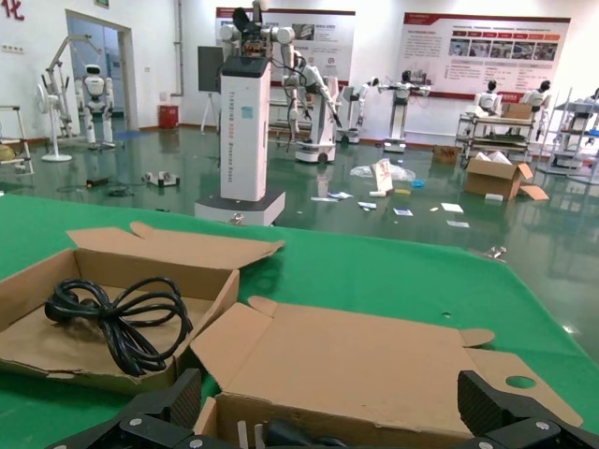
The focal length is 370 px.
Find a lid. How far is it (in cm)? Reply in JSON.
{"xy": [185, 248], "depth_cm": 63.2}
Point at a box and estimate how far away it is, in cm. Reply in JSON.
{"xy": [113, 257], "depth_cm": 51.5}
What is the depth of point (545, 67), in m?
5.945
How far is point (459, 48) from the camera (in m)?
6.081
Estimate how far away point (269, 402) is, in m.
0.282
